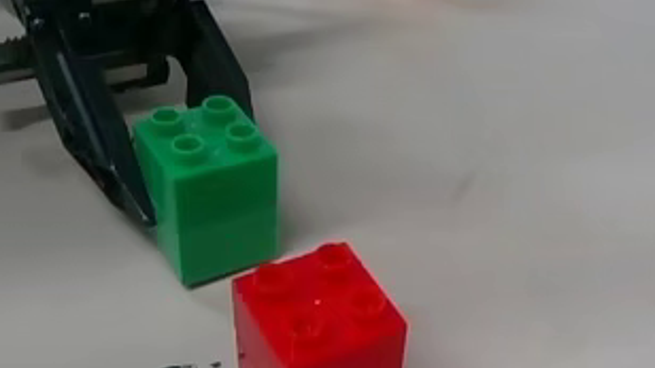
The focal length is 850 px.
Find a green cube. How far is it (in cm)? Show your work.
Pixel: (207, 162)
Opposite edges: (153, 203), (277, 172)
Apparent size = √((277 − 153)² + (203 − 172)²) = 128 px
True size ≈ 3.5 cm
Depth = focal length × true size ÷ apparent size = 850 × 3.5 ÷ 128 = 23.2 cm
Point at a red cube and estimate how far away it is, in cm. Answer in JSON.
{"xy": [322, 332], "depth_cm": 18.7}
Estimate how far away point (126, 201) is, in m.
0.248
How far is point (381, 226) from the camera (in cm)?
27.0
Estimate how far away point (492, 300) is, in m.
0.250
